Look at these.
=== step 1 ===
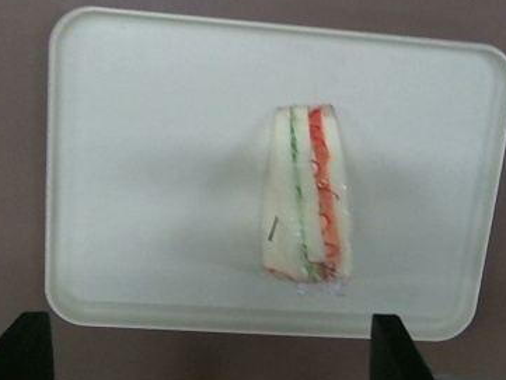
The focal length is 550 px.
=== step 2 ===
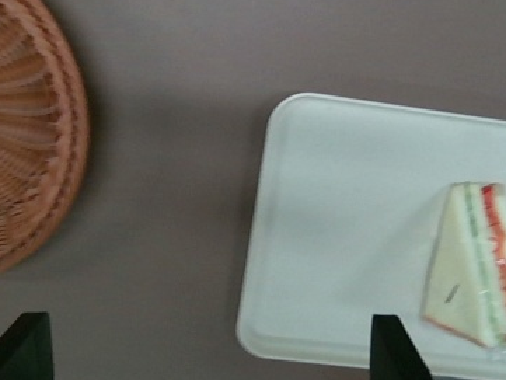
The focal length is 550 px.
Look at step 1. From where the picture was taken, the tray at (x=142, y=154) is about 44.8 cm away.
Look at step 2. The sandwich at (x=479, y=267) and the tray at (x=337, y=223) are 12.9 cm apart.
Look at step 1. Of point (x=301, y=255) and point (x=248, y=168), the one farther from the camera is point (x=248, y=168).
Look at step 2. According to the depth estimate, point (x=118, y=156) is 49.2 cm from the camera.
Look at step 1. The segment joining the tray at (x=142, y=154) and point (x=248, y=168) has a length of 8.9 cm.
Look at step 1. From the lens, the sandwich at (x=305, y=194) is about 40.1 cm away.
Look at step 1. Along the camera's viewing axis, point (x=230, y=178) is 45.9 cm out.
